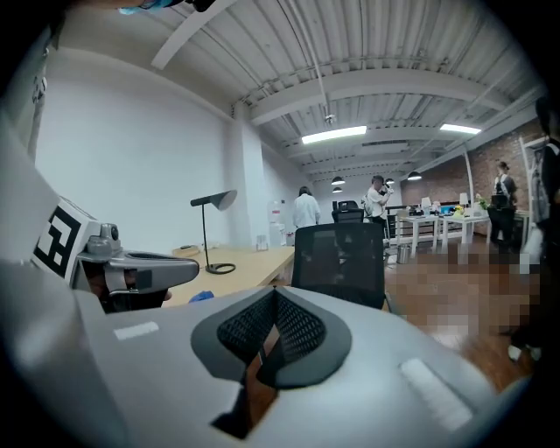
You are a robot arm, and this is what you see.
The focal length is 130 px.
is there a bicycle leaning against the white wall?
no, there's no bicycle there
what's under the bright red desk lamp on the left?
the lamp is dark grey or black, not red, and it stands on a light wooden table.
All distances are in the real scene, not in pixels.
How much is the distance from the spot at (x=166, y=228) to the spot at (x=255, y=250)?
86.1 centimeters
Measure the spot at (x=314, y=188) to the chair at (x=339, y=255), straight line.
468.1 centimeters
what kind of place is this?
it looks like an open office or workshop with white walls and a beamed ceiling.
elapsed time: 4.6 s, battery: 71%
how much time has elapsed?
4.6 seconds have elapsed.
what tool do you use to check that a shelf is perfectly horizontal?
a spirit level
